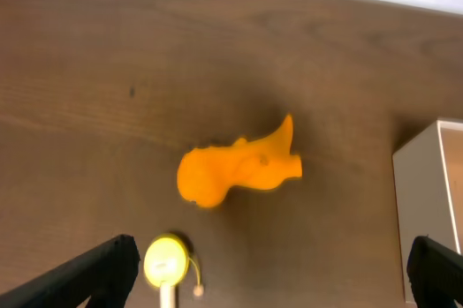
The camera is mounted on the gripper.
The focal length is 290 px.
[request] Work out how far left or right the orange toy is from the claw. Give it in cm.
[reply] left by 1.6
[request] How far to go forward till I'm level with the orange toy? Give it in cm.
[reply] 19.4
